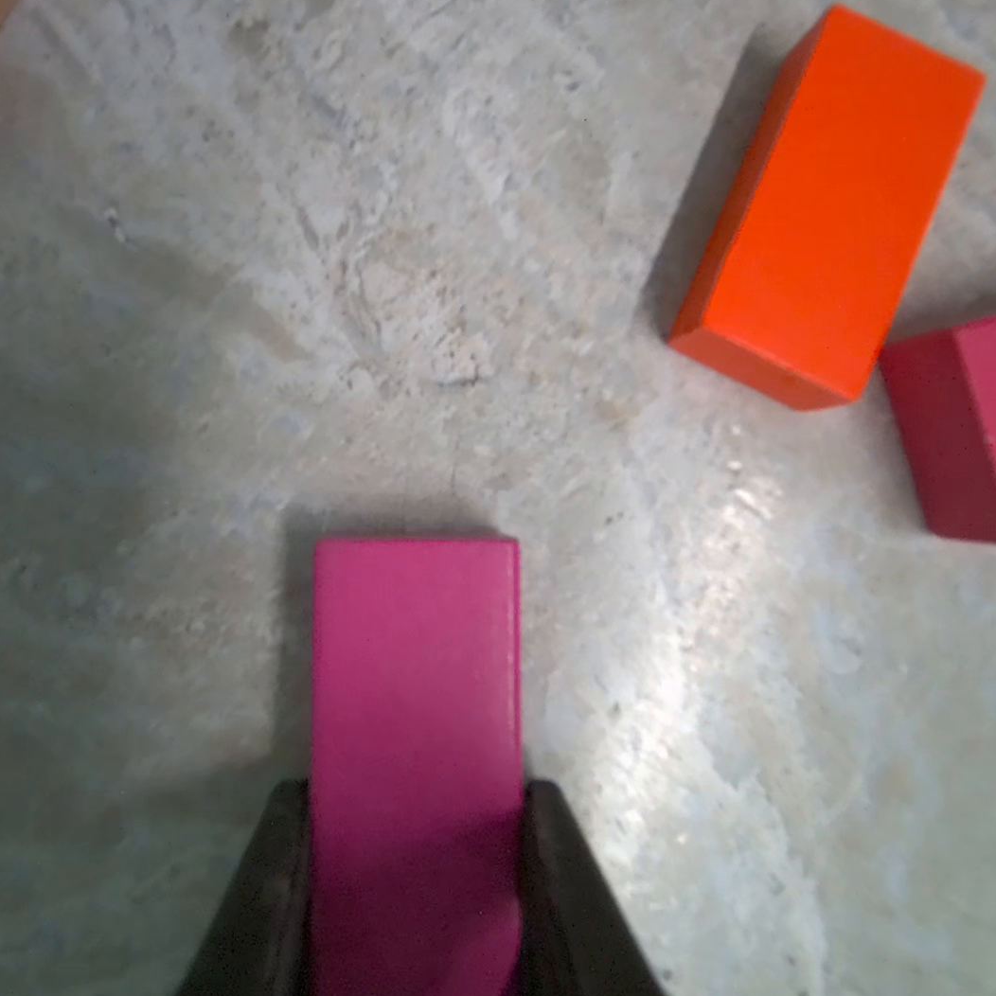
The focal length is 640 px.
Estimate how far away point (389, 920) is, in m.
0.081
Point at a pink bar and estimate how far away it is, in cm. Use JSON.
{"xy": [418, 730], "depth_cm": 8.3}
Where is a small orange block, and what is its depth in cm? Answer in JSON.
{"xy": [785, 315], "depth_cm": 8.8}
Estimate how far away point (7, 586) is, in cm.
9.7
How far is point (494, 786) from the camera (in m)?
0.082
